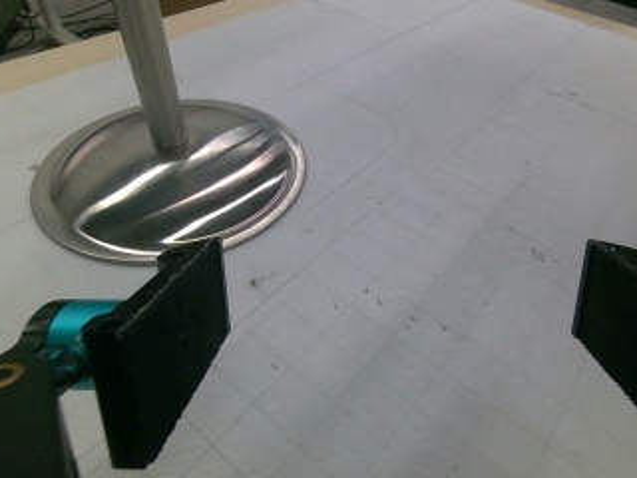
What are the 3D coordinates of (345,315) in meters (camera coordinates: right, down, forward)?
(0.012, 0.034, 0.190)

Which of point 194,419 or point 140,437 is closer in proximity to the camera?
point 140,437

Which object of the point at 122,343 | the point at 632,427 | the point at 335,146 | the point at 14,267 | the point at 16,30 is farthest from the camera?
the point at 16,30

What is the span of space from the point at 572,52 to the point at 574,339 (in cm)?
33.6

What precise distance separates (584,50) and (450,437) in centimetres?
41.4

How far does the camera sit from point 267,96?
323 mm

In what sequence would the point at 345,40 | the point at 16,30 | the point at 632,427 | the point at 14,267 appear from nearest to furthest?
the point at 632,427
the point at 14,267
the point at 345,40
the point at 16,30

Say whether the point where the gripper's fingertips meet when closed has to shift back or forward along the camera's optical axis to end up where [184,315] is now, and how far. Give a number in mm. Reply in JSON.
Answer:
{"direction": "back", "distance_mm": 30}

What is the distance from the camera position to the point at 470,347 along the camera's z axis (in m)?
0.179

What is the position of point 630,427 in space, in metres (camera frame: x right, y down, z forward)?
(0.120, 0.073, 0.155)

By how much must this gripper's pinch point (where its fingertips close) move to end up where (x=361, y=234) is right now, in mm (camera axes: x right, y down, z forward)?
(2, -9, 115)

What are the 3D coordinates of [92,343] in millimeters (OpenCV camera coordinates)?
(-33, 15, 65)

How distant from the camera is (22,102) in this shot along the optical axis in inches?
12.11

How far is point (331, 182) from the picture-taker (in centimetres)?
25.6

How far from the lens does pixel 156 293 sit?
0.074m

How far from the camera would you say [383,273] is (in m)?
0.208

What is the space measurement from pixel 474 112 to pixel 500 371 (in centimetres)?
21.1

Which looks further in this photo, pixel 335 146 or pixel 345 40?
pixel 345 40

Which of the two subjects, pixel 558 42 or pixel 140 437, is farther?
pixel 558 42

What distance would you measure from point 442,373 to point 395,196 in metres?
0.111

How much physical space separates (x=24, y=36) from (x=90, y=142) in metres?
1.947

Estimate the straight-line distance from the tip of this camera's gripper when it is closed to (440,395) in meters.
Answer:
0.081

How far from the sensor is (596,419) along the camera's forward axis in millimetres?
157

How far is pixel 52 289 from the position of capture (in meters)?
0.199

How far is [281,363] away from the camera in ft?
0.571

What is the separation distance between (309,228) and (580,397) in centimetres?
14.5

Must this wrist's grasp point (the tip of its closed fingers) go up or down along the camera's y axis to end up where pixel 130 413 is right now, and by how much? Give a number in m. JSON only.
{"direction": "down", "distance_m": 0.020}
